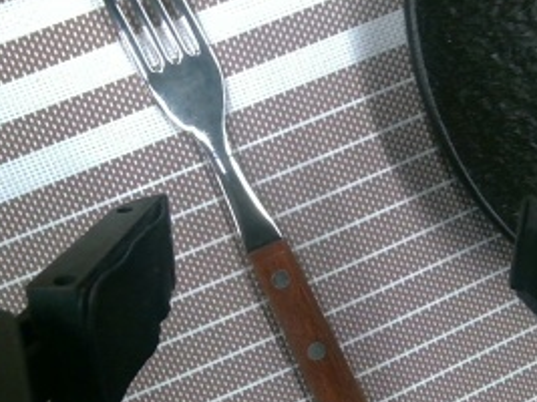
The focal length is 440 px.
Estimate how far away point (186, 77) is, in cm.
14.1
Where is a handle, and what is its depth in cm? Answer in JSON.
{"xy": [326, 370], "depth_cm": 14.6}
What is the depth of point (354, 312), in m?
0.154
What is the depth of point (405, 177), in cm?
15.2
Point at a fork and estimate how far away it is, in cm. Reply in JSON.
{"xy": [169, 49], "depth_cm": 14.0}
